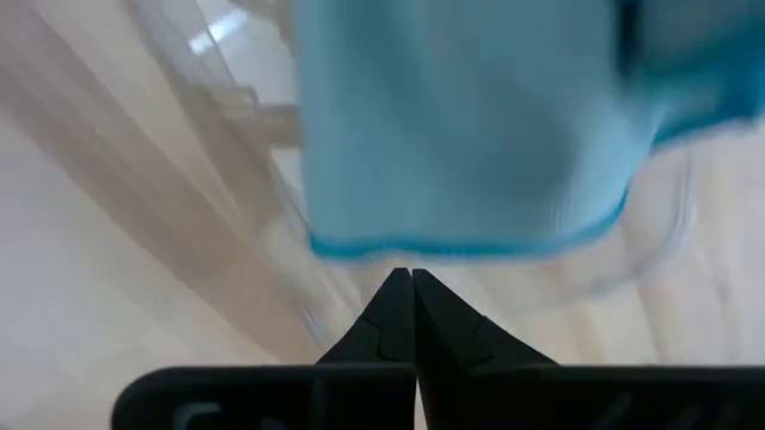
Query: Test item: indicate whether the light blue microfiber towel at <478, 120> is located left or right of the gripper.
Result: right
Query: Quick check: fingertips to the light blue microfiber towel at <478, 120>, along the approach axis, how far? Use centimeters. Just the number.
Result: 2.6
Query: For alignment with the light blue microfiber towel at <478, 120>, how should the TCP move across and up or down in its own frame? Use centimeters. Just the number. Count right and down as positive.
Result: 2.0, -4.2
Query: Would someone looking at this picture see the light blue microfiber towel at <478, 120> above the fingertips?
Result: yes
